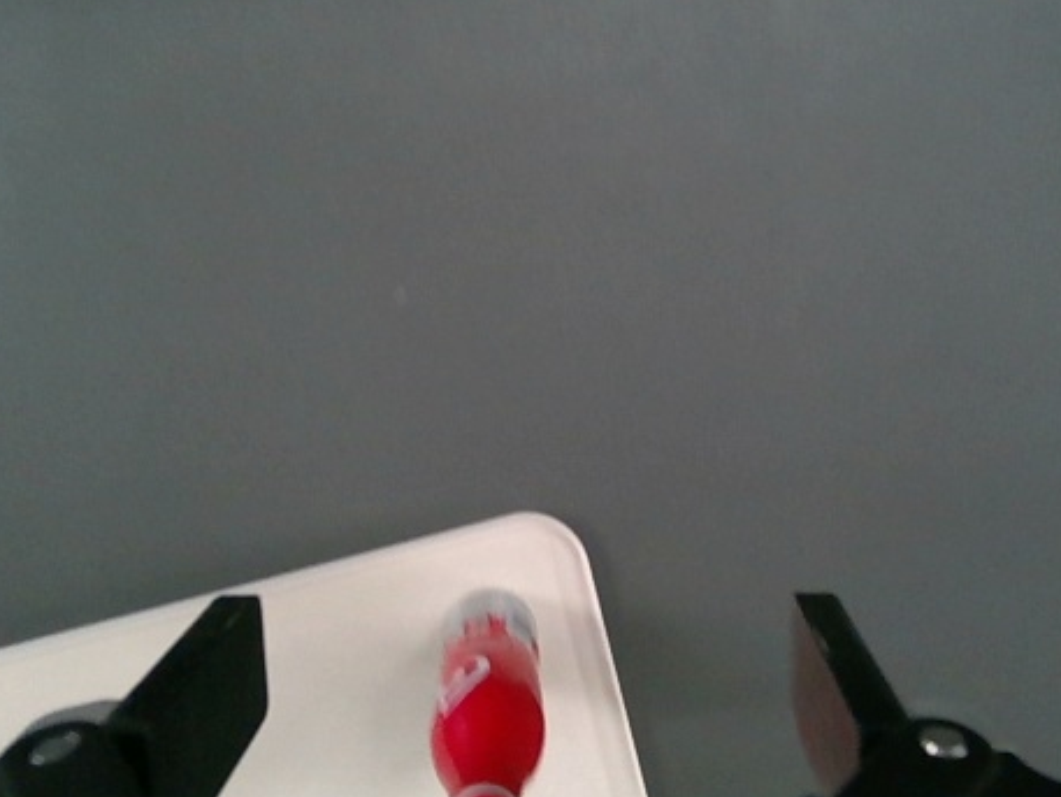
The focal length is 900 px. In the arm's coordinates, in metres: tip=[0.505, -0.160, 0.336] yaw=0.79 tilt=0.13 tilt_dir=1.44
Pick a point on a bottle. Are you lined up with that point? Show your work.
Bottle: at (488, 707)
Spot straight below the gripper: (499, 369)
Offset right in the picture ≈ -0.010 m
Offset up in the picture ≈ -0.141 m
Picture right, in the arm's axes = (cos(yaw), sin(yaw)) = (cos(0.79), sin(0.79)) = (0.704, 0.710)
Picture up, in the arm's axes = (-sin(yaw), cos(yaw)) = (-0.710, 0.704)
Move = offset right × picture right + offset up × picture up = -0.010 × (0.704, 0.710) + (-0.141) × (-0.710, 0.704) = (0.093, -0.106) m
New position = tip + move = (0.505, -0.160) + (0.093, -0.106) = (0.598, -0.266) m
Distance to move = √(0.093² + (-0.106)²) = 0.141 m
Lined up (within 0.02 m)? 0.141 ≥ 0.02, so no
